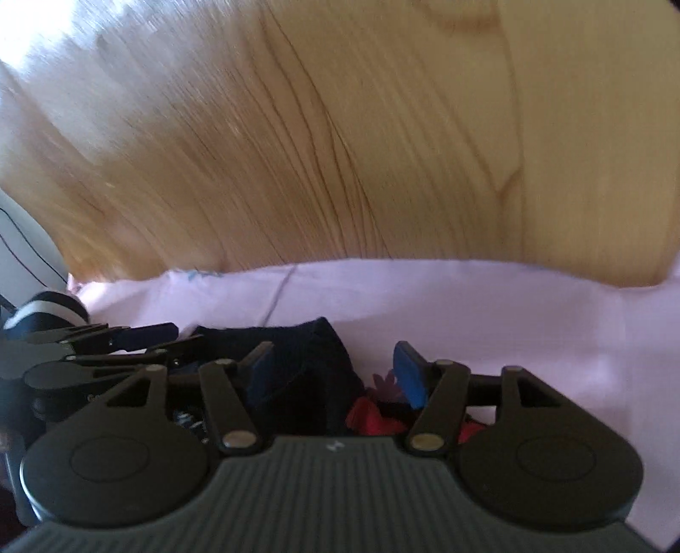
How far away from the viewer does the spot at 296,280 sit (centimetres)? Number only. Answer: 25.1
How far away from the viewer does the spot at 256,315 sit (centimetres)? Number only. Answer: 25.3
How far away from the viewer does the spot at 181,155 sit (centimetres)? Number only. Answer: 18.4
How far away from the viewer does the spot at 540,153 sit (centimetres)? Number only. Answer: 11.7
How far away from the viewer does the spot at 531,344 sit (centimetres)? Number only. Answer: 15.3
How far away from the viewer does the spot at 433,477 sit (centimetres)? Number only. Answer: 4.7
Work out how far the spot at 211,146 is from the camera's viewpoint. Measure in centimetres. Number only. Answer: 17.3
Judging from the image, how far is the spot at 531,344 from the spot at 211,146 (centimetres)? Number only. Answer: 22.7
